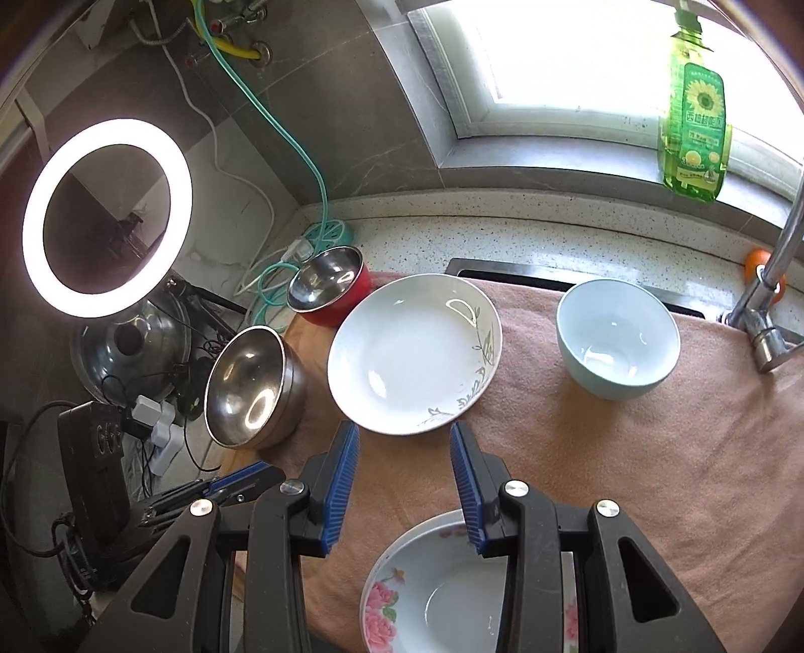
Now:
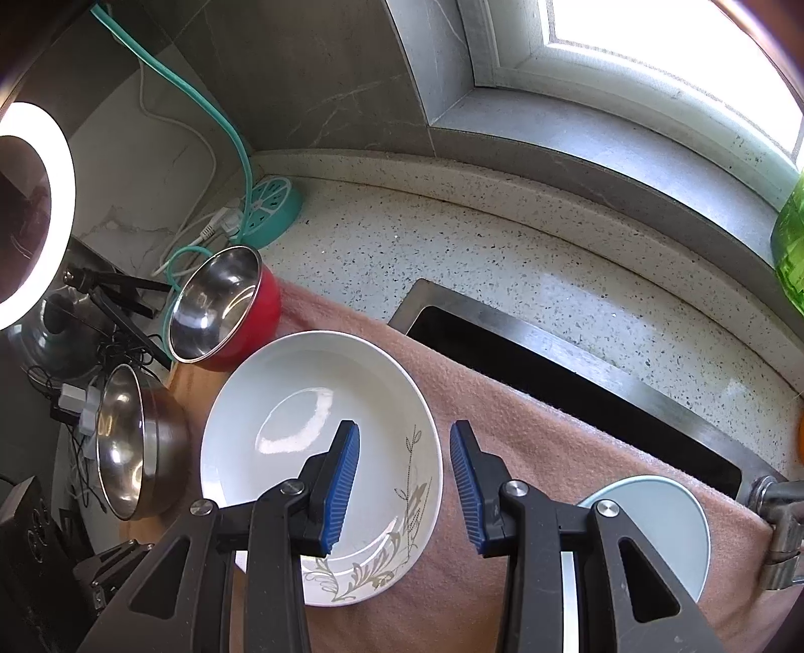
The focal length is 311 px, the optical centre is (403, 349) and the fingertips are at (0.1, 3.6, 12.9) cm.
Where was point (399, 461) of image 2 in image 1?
[470, 333]
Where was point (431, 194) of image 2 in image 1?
[446, 213]
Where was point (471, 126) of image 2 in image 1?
[463, 163]
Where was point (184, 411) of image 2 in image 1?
[300, 360]
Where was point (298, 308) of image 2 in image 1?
[381, 282]
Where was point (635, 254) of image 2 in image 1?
[576, 212]
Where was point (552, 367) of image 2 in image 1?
[544, 280]
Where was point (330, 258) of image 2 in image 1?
[388, 261]
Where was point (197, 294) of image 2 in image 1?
[311, 274]
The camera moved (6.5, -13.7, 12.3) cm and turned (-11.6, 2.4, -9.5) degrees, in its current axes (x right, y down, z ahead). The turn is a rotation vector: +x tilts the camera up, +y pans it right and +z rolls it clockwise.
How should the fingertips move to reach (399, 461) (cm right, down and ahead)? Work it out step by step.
In image 1: (470, 333)
Lens distortion: small
Without the rotation = (470, 333) rotated by (11.6, -2.4, 9.5) degrees = (465, 280)
Disparity in y = 280 - 461 = -181 px
Pixels from centre = 280 - 349 = -69 px
Depth = (focal length · move down - pixels from centre · move ahead) / disparity = (311 · (-13.7) - (-69) · 12.3) / (-181) = (-4260.7 - (-848.7)) / (-181) = -3412 / (-181) = 18.9 cm
Right of the camera ≈ -0.3 cm
Down from the camera ≈ 7.1 cm
Offset = (right, down, depth) - fingertips = (-0.3, 7.1, 18.9) - (0.1, 3.6, 12.9) = (-0.4, 3.5, 6.0) cm
Between the fingers? no
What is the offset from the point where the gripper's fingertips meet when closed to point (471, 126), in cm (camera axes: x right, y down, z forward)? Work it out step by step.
In image 1: (463, 163)
Lens distortion: large, but it mostly cancels out here
Without the rotation = (463, 163) rotated by (11.6, -2.4, 9.5) degrees = (498, 81)
Disparity in y = 81 - 126 = -45 px
Pixels from centre = 81 - 349 = -268 px
Depth = (focal length · move down - pixels from centre · move ahead) / disparity = (311 · (-13.7) - (-268) · 12.3) / (-45) = (-4260.7 - (-3296.4)) / (-45) = -964.3 / (-45) = 21.4 cm
Right of the camera ≈ 5.9 cm
Down from the camera ≈ -19.4 cm
Offset = (right, down, depth) - fingertips = (5.9, -19.4, 21.4) - (0.1, 3.6, 12.9) = (5.8, -23.0, 8.5) cm
Between the fingers? no
